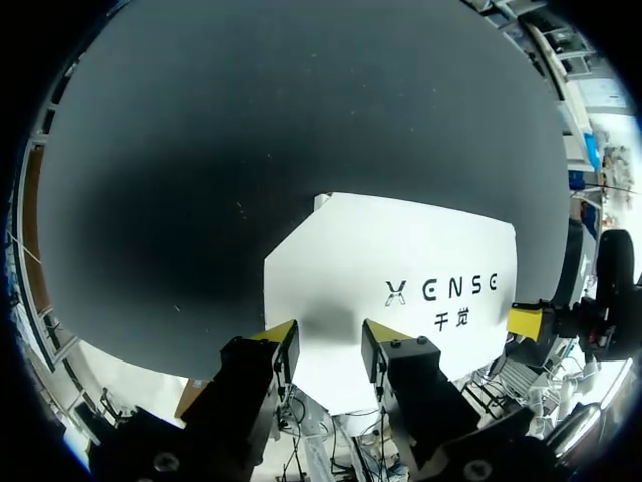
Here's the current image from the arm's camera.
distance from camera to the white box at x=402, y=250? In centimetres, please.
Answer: 12.8
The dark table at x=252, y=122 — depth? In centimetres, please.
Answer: 13.4
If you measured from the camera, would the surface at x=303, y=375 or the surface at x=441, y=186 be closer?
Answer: surface at x=303, y=375
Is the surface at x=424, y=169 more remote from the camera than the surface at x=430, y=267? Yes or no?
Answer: yes
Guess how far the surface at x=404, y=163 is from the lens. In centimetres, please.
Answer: 16.5
